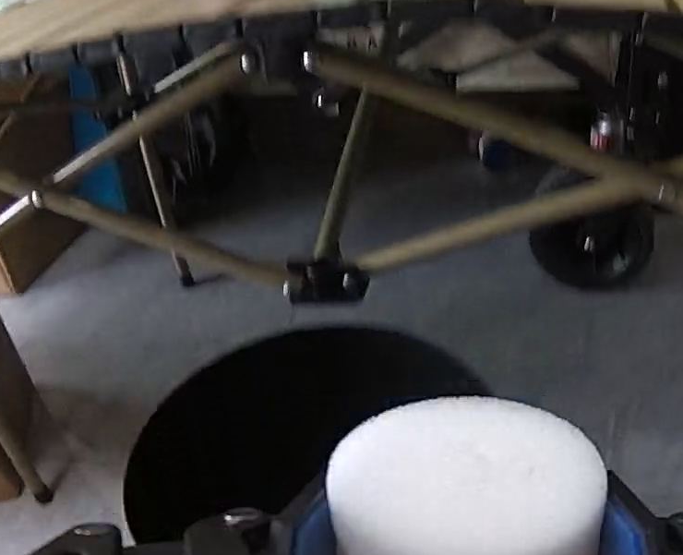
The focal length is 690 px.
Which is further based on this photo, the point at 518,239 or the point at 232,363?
the point at 518,239

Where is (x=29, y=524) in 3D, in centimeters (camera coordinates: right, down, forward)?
(-36.7, 26.7, 68.8)

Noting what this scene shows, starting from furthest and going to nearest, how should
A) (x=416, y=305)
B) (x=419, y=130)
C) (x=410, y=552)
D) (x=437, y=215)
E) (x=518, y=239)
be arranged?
(x=419, y=130) > (x=437, y=215) > (x=518, y=239) > (x=416, y=305) > (x=410, y=552)

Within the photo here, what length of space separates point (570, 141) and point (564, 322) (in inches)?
21.36

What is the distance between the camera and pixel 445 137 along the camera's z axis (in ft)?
4.422

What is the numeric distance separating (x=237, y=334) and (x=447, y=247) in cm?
56.9

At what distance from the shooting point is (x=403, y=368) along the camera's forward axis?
435mm

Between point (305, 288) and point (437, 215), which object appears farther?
point (437, 215)

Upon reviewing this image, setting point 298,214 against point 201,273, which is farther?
point 298,214

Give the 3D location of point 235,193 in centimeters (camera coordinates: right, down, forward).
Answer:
(-20.1, -15.7, 127.5)

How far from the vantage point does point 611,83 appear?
0.758 metres

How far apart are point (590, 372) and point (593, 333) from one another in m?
0.070

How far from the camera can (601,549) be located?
10.3 centimetres

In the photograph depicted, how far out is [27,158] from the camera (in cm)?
107.9

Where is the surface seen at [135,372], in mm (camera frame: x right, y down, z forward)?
(-278, 121, 881)

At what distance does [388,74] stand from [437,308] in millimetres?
587

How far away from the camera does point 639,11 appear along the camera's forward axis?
21.0 centimetres

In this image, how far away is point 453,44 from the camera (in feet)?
2.631

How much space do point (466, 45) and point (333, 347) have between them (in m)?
0.505

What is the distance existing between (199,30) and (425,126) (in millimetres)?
1188

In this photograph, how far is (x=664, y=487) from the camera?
0.590m

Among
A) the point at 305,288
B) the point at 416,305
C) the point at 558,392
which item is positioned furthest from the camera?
the point at 416,305

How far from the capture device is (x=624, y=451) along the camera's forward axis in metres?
0.639
